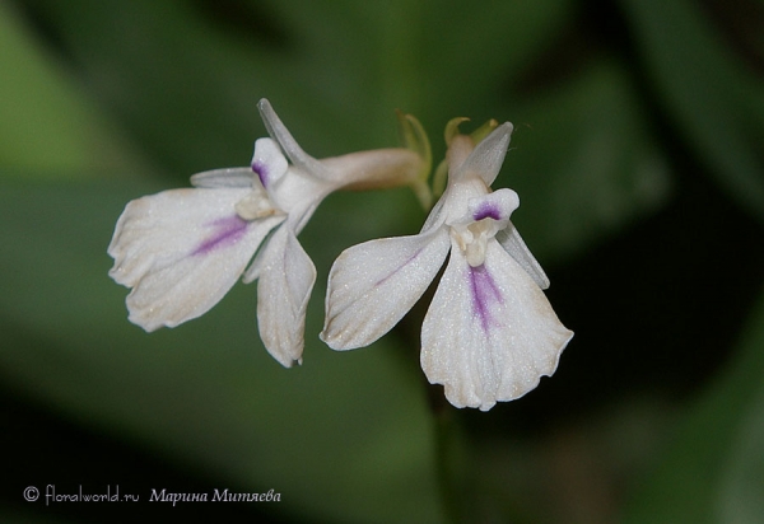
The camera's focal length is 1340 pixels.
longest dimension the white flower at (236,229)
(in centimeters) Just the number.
2.0
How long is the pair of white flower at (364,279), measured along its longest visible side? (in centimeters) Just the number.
2.8
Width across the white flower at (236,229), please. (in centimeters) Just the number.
1.3
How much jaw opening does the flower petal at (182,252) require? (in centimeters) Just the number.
0.8
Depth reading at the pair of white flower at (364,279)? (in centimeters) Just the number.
7.9
